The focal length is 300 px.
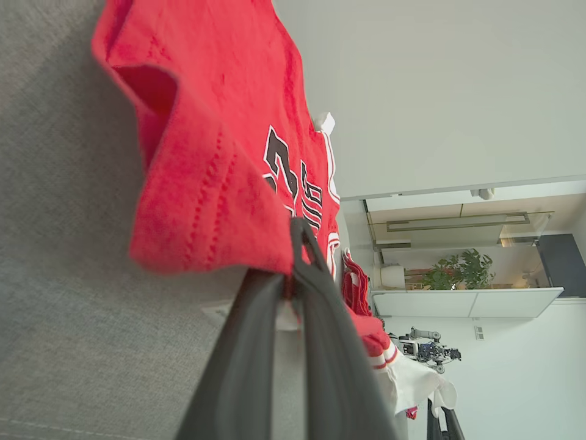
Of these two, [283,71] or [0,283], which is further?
[283,71]

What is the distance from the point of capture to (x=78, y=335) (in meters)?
0.13

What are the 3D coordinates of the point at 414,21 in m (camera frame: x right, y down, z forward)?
(0.259, -0.422, 0.623)

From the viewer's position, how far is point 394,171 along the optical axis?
944 mm

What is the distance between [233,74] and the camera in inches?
8.49

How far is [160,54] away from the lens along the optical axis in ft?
0.48

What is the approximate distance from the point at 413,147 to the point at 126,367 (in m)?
0.88

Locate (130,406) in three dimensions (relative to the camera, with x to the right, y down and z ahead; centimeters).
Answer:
(-9.7, 11.1, 17.2)

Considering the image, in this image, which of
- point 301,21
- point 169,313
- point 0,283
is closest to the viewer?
point 0,283

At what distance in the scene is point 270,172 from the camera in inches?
9.92

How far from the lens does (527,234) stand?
3.38 m

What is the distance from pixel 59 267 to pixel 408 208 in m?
3.56

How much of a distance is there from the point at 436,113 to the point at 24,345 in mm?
882

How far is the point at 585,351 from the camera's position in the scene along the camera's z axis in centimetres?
273.1

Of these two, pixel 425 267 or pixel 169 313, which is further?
pixel 425 267

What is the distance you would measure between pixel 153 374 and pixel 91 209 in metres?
0.12

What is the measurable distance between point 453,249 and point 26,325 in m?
4.24

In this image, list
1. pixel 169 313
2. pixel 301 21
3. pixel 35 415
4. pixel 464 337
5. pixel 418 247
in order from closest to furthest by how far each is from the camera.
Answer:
pixel 35 415 < pixel 169 313 < pixel 301 21 < pixel 464 337 < pixel 418 247

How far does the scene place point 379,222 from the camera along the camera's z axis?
366.0 centimetres

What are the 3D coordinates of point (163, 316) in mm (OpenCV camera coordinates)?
(-77, 58, 175)

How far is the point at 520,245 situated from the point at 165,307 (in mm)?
4301

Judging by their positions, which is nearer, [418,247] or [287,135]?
[287,135]

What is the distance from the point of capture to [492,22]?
60.1cm
